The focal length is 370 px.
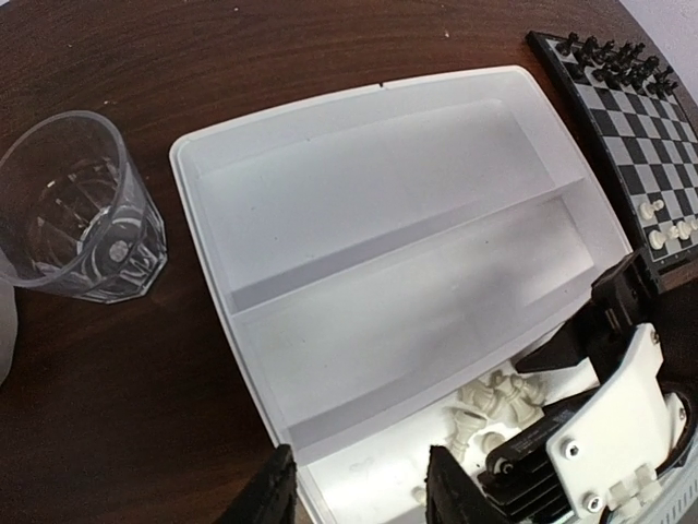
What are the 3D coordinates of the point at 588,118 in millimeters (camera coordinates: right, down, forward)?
(221, -148, 285)

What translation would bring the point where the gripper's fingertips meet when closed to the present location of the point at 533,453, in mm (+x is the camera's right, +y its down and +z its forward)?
(59, 9, 12)

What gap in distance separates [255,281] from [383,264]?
0.08m

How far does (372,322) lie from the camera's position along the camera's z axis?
214mm

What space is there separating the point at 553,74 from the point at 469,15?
0.358ft

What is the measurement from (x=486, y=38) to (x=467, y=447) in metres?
0.37

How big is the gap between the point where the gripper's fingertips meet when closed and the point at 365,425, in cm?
10.9

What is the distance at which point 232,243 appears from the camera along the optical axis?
210 millimetres

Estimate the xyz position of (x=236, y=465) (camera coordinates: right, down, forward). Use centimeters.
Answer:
(-7.0, 11.0, 18.2)

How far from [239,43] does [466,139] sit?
202 mm

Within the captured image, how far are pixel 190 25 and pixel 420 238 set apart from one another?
0.27m

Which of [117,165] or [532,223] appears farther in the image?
[532,223]

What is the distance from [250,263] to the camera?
0.21 metres

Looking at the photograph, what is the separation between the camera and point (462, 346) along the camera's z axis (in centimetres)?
22.0

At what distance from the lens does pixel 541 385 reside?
213 mm

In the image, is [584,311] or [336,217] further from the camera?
[336,217]

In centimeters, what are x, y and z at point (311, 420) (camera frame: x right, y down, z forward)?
(-2.6, 8.3, 19.3)

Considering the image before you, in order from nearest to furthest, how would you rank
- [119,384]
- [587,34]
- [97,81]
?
[119,384], [97,81], [587,34]

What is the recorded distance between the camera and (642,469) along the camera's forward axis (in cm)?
9.4

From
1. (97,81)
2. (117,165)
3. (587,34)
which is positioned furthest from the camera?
(587,34)

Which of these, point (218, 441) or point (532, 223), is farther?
point (532, 223)

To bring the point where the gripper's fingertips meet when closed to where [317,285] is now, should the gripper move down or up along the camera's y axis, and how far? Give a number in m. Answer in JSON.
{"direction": "up", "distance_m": 0.045}

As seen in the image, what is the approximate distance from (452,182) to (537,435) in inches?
7.12

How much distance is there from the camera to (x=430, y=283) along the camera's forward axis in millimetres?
226

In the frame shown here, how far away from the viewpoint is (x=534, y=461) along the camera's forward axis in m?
0.10

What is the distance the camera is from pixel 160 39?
244 mm

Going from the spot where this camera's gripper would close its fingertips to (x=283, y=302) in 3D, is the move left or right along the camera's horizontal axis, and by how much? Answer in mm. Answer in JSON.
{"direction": "left", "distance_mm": 44}
